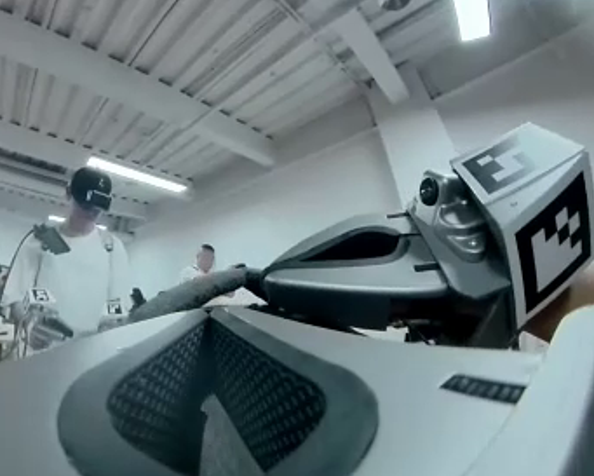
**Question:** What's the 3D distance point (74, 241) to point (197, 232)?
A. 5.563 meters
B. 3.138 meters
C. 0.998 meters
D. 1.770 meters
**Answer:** B. 3.138 meters

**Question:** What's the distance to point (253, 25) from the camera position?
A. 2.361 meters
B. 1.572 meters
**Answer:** B. 1.572 meters

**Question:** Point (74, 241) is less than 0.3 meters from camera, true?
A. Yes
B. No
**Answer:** B. No

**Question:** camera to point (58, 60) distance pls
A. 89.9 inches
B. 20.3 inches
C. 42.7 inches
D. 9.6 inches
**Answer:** C. 42.7 inches

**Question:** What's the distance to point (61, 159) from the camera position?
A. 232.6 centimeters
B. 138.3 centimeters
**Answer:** A. 232.6 centimeters

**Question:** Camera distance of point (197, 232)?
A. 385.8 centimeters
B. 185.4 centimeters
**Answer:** A. 385.8 centimeters

